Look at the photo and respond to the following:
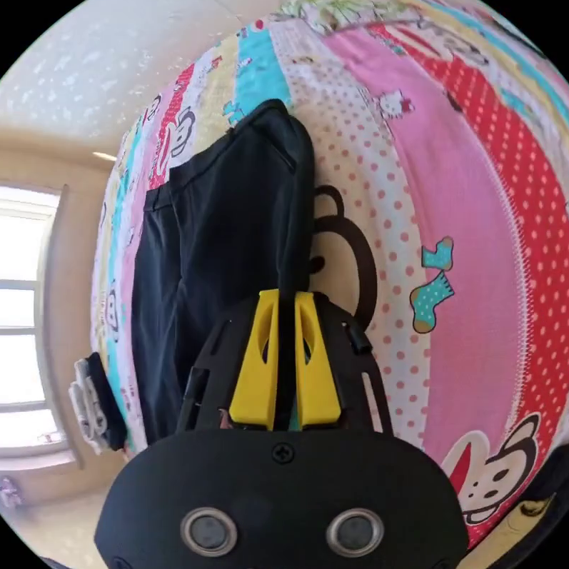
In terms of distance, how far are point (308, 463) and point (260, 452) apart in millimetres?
13

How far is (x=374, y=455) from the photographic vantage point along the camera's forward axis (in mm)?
40

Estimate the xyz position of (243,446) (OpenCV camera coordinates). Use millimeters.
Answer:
(-11, 44, 43)

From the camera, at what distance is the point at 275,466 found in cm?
3.9

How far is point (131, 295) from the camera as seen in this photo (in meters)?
0.34

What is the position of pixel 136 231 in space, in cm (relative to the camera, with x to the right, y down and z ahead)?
(-31.0, -11.7, 34.9)

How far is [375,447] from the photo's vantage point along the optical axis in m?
0.04

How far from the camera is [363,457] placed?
0.04 m

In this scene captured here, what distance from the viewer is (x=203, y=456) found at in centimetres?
3.9

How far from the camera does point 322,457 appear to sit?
0.133 feet

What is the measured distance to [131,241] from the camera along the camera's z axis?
364 millimetres

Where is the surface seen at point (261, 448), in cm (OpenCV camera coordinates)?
(-0.6, 4.4, 4.3)

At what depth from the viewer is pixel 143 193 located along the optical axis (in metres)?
0.36
